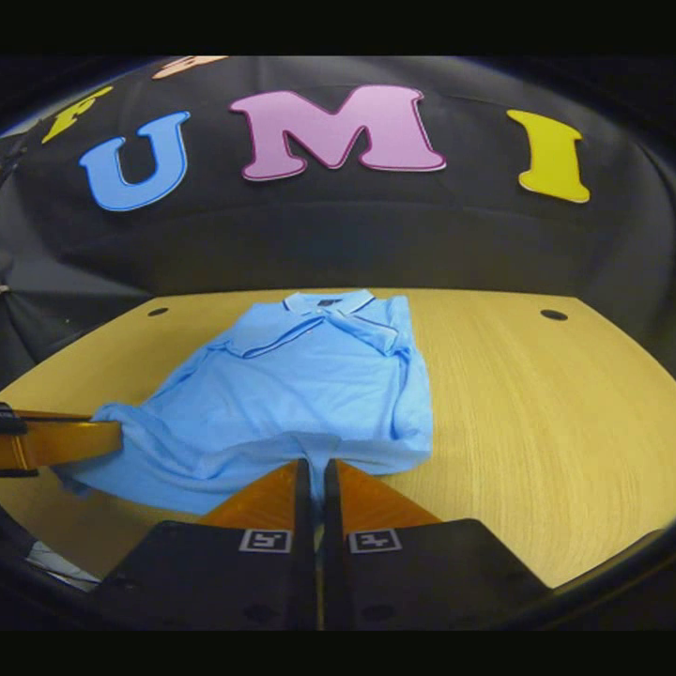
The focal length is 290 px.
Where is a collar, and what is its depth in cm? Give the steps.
Position in the image: (306, 303)
Edges: (283, 305), (370, 301)
Size in the image = √((370 − 283)² + (305 − 301)²) = 87 px
Physical size ≈ 16.9 cm
Distance = focal length × physical size / size in the image = 290 × 16.9 / 87 = 56.3 cm
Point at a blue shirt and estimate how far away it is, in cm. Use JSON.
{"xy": [301, 386], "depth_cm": 31.5}
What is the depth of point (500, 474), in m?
0.177
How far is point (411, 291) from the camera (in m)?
0.591
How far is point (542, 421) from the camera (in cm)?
21.3
